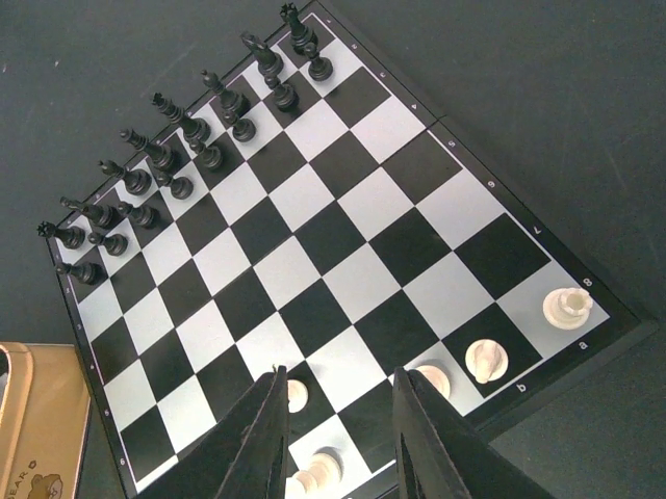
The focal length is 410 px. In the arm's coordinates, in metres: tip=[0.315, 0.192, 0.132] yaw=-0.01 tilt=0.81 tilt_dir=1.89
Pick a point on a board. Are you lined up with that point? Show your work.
Board: pixel (352, 248)
Going straight down, the gripper lands at: (412, 384)
Gap right in the image: about -0.028 m
Gap up in the image: about 0.070 m
Image right, in the arm's axes = (cos(yaw), sin(yaw)) = (cos(-0.01), sin(-0.01)) = (1.000, -0.010)
Image up, in the arm's axes = (-sin(yaw), cos(yaw)) = (0.010, 1.000)
Move = gap right * image right + gap up * image up = -0.028 * (1.000, -0.010) + 0.070 * (0.010, 1.000) = (-0.027, 0.070) m
Goal = tip + move = (0.315, 0.192) + (-0.027, 0.070) = (0.288, 0.262) m
Length of the move = sqrt((-0.027)^2 + 0.070^2) = 0.075 m
Lined up (within 0.02 m)? 0.075 >= 0.02, so no
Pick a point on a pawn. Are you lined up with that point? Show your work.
Pawn: pixel (114, 243)
Going straight down, the gripper lands at: (412, 384)
Gap right in the image: about -0.195 m
Gap up in the image: about 0.090 m
Image right, in the arm's axes = (cos(yaw), sin(yaw)) = (cos(-0.01), sin(-0.01)) = (1.000, -0.010)
Image up, in the arm's axes = (-sin(yaw), cos(yaw)) = (0.010, 1.000)
Move = gap right * image right + gap up * image up = -0.195 * (1.000, -0.010) + 0.090 * (0.010, 1.000) = (-0.194, 0.092) m
Goal = tip + move = (0.315, 0.192) + (-0.194, 0.092) = (0.121, 0.284) m
Length of the move = sqrt((-0.194)^2 + 0.092^2) = 0.215 m
Lined up (within 0.02 m)? 0.215 >= 0.02, so no
